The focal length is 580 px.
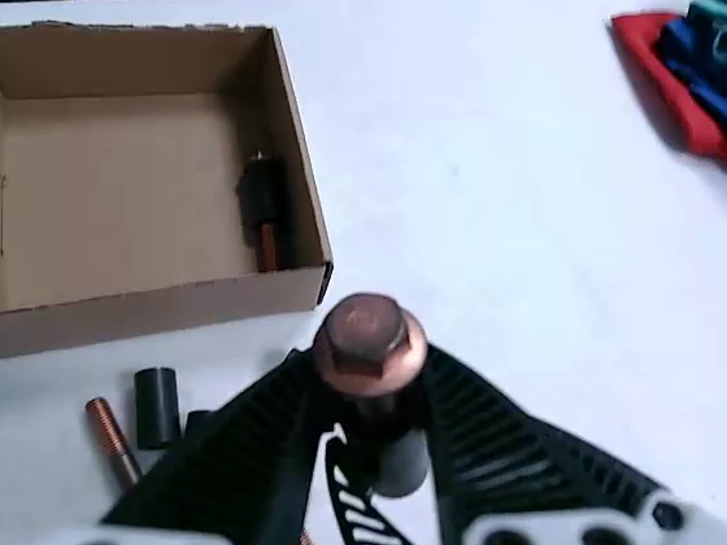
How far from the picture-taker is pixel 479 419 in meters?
0.10

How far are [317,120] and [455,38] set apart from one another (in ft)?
0.44

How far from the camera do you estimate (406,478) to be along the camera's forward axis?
14.2 cm

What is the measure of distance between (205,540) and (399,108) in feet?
1.13

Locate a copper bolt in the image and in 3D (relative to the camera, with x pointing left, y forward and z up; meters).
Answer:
[366,335], at (-0.001, 0.110, -0.012)

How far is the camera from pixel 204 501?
8.5 centimetres

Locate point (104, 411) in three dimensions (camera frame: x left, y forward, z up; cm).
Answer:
(11.5, 26.6, -6.2)

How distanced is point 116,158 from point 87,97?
0.04m

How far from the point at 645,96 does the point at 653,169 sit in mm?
71

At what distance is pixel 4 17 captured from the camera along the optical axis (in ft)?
1.18

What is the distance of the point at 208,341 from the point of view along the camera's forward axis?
0.29 metres

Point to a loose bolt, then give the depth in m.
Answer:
(110, 432), 0.261 m

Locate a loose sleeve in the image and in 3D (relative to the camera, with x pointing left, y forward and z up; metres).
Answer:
(157,405), at (0.090, 0.262, -0.058)

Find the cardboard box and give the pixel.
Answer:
[300,152]

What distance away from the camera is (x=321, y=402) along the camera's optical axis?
4.58 inches

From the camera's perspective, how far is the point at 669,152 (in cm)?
41.4

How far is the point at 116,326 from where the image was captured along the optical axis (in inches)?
10.57

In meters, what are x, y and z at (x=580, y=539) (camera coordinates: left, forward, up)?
(-0.028, 0.074, -0.034)

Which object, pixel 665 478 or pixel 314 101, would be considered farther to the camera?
pixel 314 101

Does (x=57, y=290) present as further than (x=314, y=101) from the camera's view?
No

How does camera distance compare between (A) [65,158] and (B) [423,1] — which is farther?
(B) [423,1]
